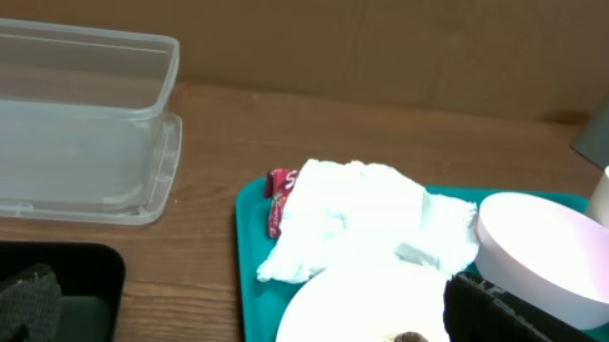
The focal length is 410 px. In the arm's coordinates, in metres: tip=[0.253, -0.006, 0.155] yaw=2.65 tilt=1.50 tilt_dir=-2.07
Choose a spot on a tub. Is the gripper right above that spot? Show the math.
Tub: pixel (5, 106)
Spot straight below the gripper: below the image
Error right in the image ≈ -0.162 m
Error up in the image ≈ 0.183 m
Image right, in the arm's axes = (cos(yaw), sin(yaw)) = (cos(2.65), sin(2.65)) = (-0.882, 0.472)
Image up, in the arm's axes = (-sin(yaw), cos(yaw)) = (-0.472, -0.882)
Move = error right × image right + error up × image up = -0.162 × (-0.882, 0.472) + 0.183 × (-0.472, -0.882) = (0.057, -0.238) m
Target = tip + move = (0.253, -0.006) + (0.057, -0.238) = (0.310, -0.244) m
Length of the move = √(0.057² + (-0.238)²) = 0.245 m
Lined up (within 0.02 m)? 0.245 ≥ 0.02, so no
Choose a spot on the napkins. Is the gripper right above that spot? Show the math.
Napkins: pixel (366, 225)
Spot straight below the gripper: below the image
Error right in the image ≈ 0.110 m
Error up in the image ≈ 0.185 m
Image right, in the arm's axes = (cos(yaw), sin(yaw)) = (cos(2.65), sin(2.65)) = (-0.882, 0.472)
Image up, in the arm's axes = (-sin(yaw), cos(yaw)) = (-0.472, -0.882)
Move = error right × image right + error up × image up = 0.110 × (-0.882, 0.472) + 0.185 × (-0.472, -0.882) = (-0.184, -0.111) m
Target = tip + move = (0.253, -0.006) + (-0.184, -0.111) = (0.069, -0.117) m
Length of the move = √((-0.184)² + (-0.111)²) = 0.215 m
Lined up (within 0.02 m)? 0.215 ≥ 0.02, so no
